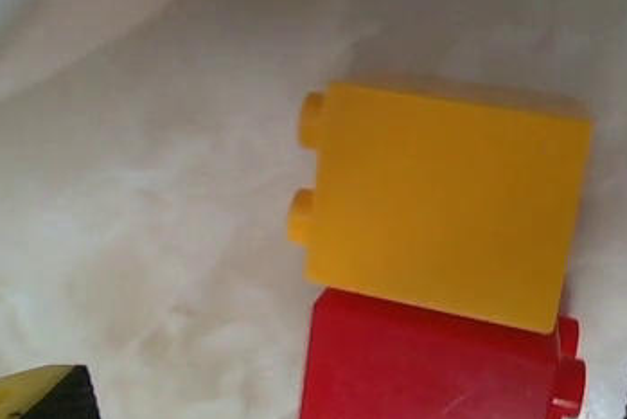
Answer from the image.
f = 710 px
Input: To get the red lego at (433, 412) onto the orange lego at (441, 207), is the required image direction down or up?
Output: up
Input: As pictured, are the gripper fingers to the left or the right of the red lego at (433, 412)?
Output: left
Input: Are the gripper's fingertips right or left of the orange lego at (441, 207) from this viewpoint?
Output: left
